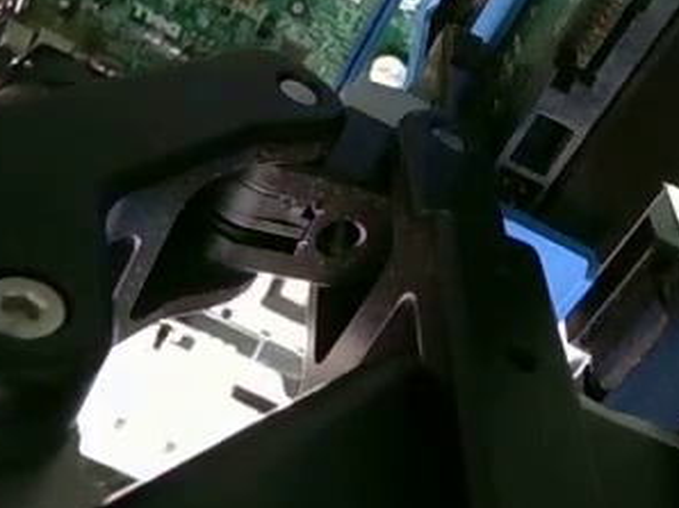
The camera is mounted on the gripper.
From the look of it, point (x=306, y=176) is 108 mm from the camera.
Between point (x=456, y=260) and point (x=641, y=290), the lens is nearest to point (x=456, y=260).
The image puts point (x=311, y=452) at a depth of 76 mm.
